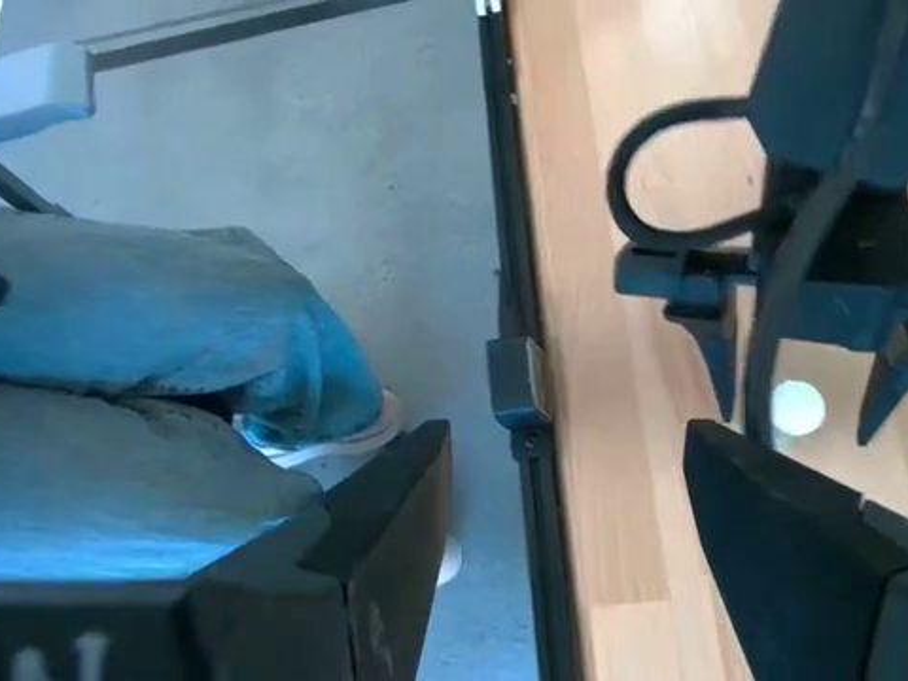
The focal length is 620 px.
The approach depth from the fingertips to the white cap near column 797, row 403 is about 7.2 inches.
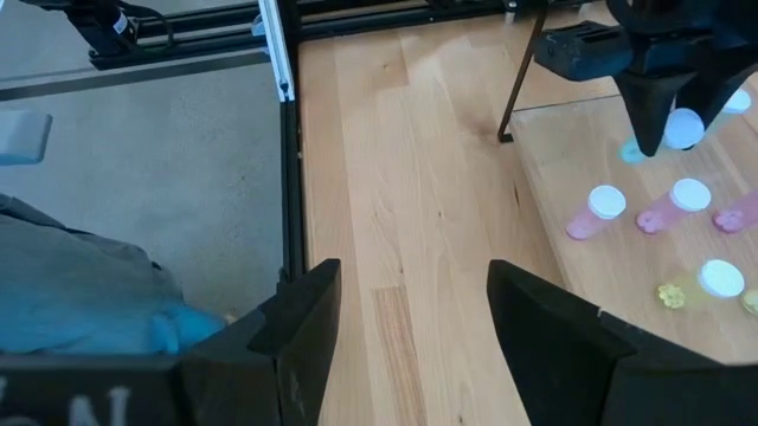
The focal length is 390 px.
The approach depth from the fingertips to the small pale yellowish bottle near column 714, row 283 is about 5.6 inches.
